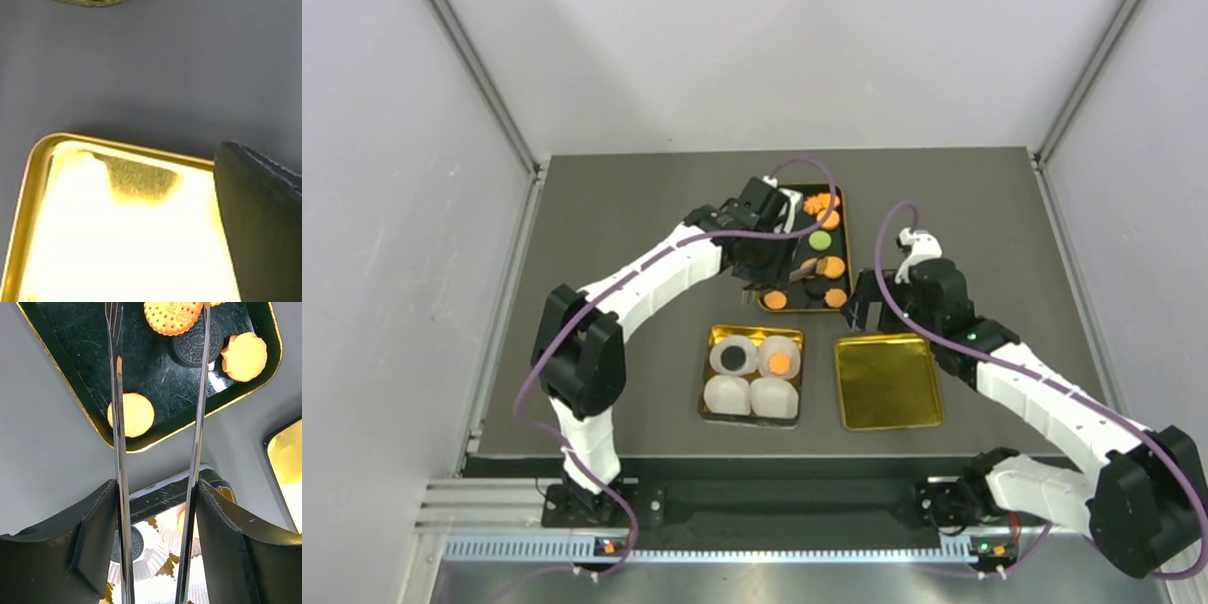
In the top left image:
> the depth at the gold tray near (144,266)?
10.6 in
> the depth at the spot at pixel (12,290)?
11.0 in
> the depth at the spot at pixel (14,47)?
10.9 in
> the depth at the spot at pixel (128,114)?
10.6 in
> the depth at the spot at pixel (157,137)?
10.5 in
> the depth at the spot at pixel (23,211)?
10.8 in
